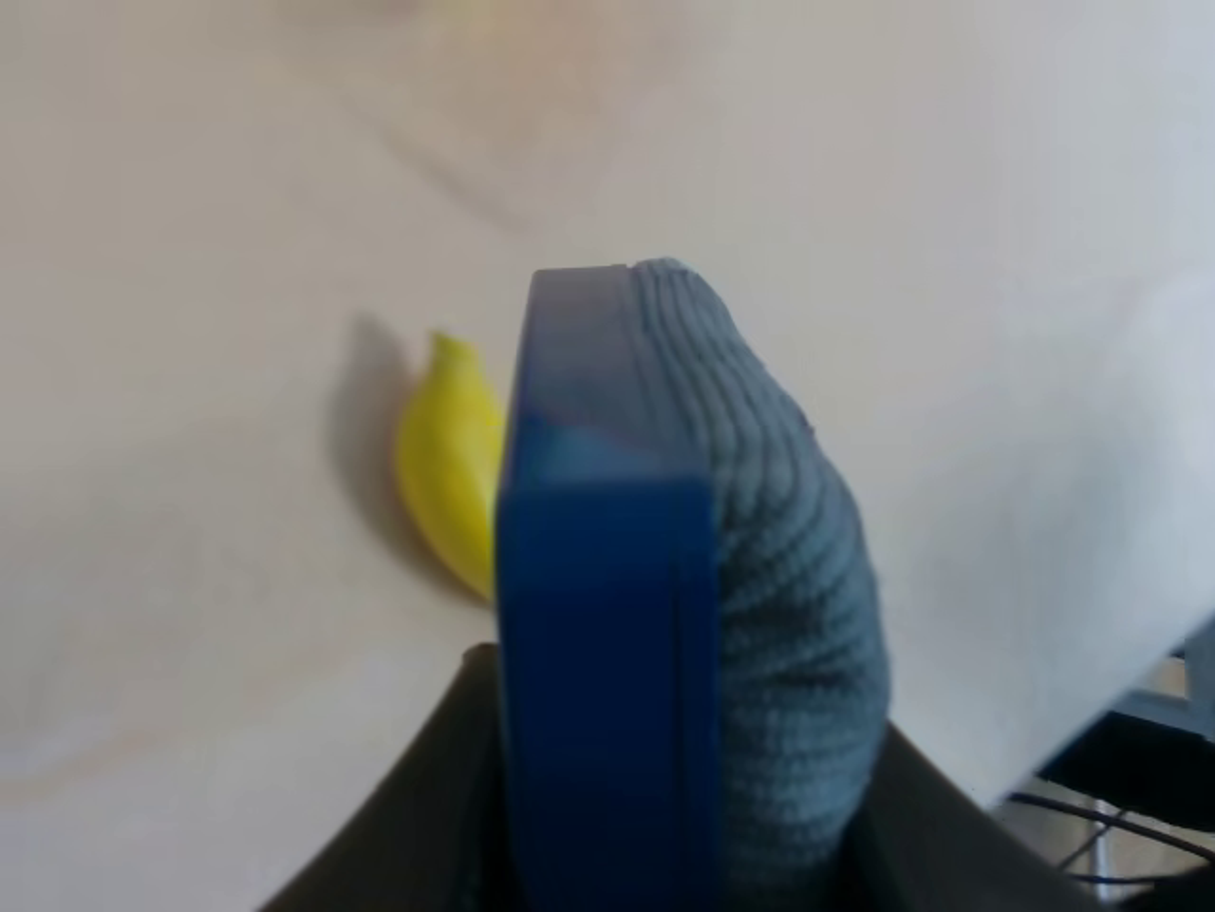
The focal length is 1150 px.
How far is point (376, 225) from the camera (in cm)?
30.0
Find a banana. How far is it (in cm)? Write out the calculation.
Location: (448, 475)
Edges: (441, 562), (456, 336)
Apparent span = sqrt((456 - 441)^2 + (562 - 336)^2) = 226 px
True span ≈ 5.9 cm
Depth = focal length * true span / apparent span = 1150 * 5.9 / 226 = 30.0 cm
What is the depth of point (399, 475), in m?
0.300
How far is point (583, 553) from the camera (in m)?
0.073
